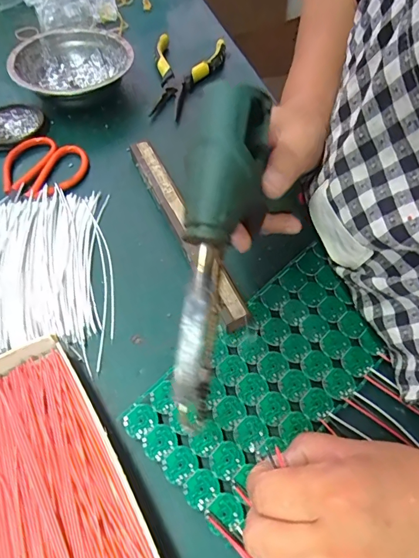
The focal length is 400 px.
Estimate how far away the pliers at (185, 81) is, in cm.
45.7
